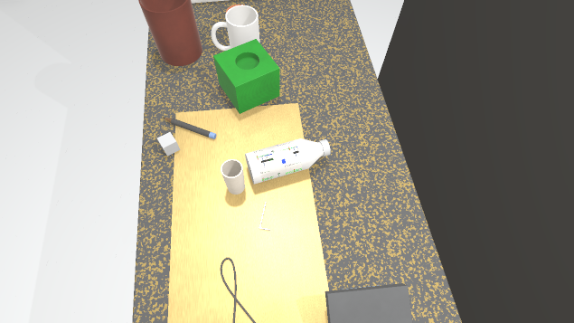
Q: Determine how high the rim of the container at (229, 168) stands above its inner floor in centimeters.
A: 5.9
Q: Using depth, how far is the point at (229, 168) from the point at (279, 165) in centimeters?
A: 8.9
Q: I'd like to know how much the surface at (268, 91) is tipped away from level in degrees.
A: 90
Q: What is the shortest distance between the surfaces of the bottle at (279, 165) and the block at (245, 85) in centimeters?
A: 12.2
